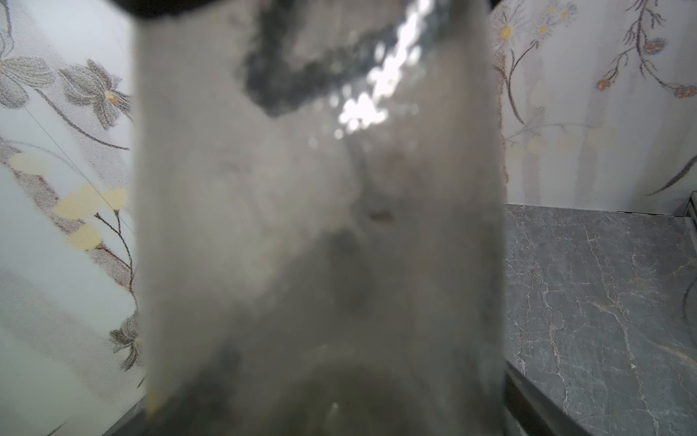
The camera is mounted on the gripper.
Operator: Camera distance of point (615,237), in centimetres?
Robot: Roughly 41.3 centimetres.
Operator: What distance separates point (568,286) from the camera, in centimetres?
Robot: Close to 36.8 centimetres.
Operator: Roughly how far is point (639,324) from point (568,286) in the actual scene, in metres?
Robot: ~0.078 metres
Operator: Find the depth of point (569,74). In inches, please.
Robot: It's 17.5 inches away.
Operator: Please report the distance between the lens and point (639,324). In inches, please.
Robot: I'd estimate 12.0 inches.
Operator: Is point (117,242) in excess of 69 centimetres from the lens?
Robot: no
